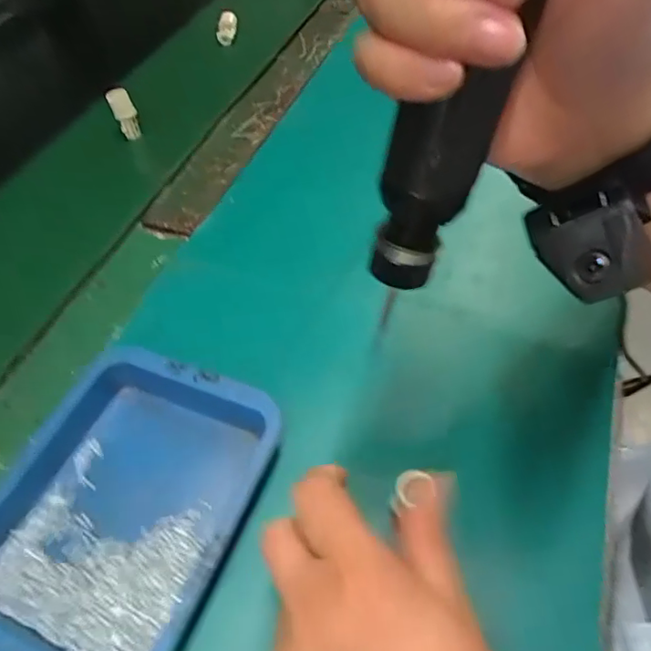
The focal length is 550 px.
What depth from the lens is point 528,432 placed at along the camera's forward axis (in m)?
0.322

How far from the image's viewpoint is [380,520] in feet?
1.074

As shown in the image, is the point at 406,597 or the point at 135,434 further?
the point at 135,434

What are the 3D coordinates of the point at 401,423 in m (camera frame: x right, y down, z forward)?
(0.047, 0.061, 0.341)

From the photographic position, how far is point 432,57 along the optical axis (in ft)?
0.494

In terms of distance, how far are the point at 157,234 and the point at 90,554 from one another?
0.236 m

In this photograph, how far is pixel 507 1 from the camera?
137 mm

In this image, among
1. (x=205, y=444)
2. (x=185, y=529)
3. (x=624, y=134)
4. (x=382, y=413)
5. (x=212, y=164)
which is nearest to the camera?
(x=624, y=134)

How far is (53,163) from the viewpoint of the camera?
46.2cm

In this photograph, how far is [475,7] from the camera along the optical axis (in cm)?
13.9

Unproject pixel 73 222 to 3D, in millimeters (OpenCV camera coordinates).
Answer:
(-203, -83, 442)

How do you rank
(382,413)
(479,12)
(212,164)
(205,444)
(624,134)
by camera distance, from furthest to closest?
(212,164) → (382,413) → (205,444) → (624,134) → (479,12)

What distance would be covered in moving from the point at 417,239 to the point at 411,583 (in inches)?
4.76

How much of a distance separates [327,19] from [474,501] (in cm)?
54.9

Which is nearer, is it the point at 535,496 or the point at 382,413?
the point at 535,496

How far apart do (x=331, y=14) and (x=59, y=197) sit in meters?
0.387

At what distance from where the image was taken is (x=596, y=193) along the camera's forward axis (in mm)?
198

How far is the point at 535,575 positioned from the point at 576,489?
0.173 ft

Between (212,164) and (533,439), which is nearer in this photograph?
(533,439)

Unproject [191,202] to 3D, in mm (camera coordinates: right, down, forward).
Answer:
(-107, -98, 437)

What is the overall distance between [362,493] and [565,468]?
11.9 cm

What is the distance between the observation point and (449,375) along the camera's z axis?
1.100ft

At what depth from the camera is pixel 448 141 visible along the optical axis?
16.9 cm
